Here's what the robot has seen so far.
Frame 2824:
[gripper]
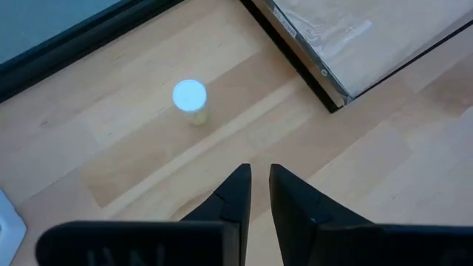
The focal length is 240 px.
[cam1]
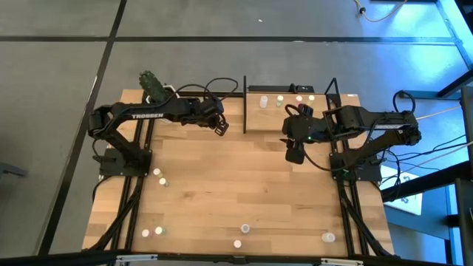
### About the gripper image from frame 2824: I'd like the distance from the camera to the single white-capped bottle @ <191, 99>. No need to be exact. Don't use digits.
seven inches

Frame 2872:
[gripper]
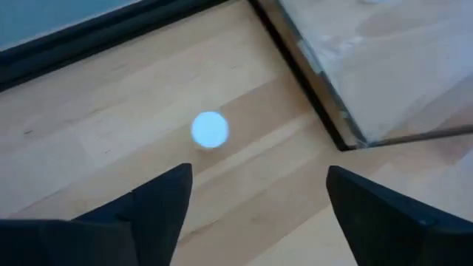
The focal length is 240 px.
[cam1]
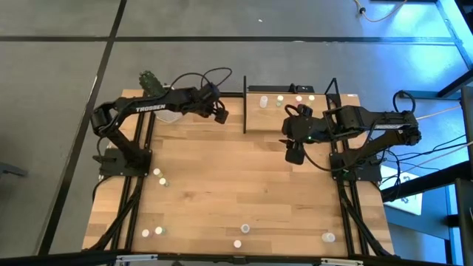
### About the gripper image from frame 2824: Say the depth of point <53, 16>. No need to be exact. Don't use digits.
ten inches

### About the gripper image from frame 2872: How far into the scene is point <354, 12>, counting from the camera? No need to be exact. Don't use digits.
nine inches

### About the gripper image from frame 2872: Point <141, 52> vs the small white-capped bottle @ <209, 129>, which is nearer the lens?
the small white-capped bottle @ <209, 129>

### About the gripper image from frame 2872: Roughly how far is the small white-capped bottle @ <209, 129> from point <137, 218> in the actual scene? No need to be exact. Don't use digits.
four inches

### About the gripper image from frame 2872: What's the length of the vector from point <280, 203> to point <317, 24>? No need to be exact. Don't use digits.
seven inches

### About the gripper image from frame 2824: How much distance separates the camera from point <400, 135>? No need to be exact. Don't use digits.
ten inches

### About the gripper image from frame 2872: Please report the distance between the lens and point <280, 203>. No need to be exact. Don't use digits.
nine inches

